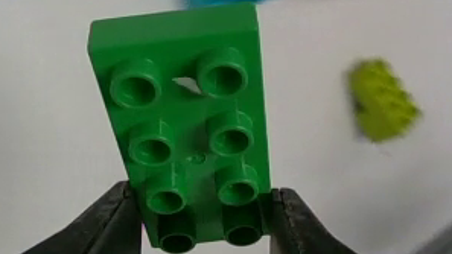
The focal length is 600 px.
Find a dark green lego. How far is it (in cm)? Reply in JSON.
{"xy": [180, 73], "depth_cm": 11.4}
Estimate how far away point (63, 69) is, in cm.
30.9
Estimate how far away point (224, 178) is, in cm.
13.0
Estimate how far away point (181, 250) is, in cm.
14.3
